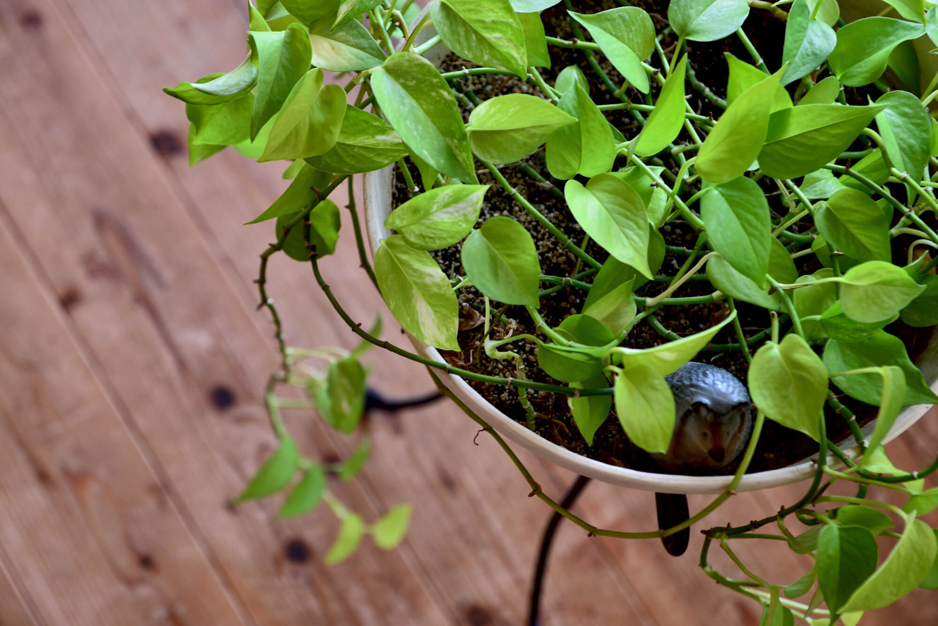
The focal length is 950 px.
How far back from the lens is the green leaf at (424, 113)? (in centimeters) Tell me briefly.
Close to 51.0 centimetres.

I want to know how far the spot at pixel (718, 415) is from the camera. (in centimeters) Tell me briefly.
60.7 centimetres or so.

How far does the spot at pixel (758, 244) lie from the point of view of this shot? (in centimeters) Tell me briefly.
About 51.1 centimetres from the camera.

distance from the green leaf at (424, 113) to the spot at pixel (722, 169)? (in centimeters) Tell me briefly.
Just about 16.3 centimetres.

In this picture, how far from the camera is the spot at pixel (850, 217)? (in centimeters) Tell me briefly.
56.9 centimetres or so.

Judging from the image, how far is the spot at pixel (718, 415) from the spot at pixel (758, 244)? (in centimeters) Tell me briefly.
Somewhere around 14.1 centimetres.

